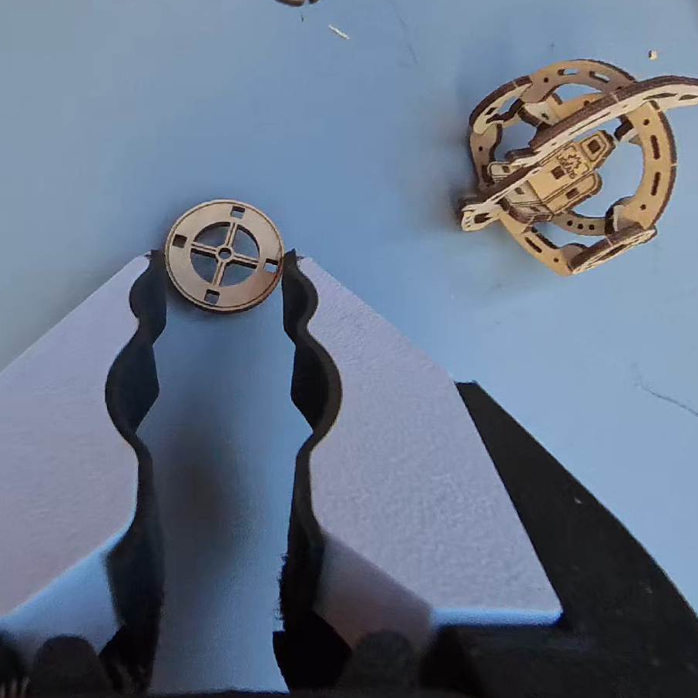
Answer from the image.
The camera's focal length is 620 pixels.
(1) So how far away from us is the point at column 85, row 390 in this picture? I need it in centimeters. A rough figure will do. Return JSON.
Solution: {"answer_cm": 9}
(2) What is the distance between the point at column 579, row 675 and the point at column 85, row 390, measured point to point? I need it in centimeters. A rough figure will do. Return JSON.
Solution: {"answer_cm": 7}
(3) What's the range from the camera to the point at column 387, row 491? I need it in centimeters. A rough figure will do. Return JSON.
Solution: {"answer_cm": 8}
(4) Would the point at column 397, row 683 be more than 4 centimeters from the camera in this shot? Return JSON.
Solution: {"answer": true}
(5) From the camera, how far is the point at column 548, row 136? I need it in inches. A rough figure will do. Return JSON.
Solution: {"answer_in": 6}
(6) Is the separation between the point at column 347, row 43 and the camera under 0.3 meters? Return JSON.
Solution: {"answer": true}
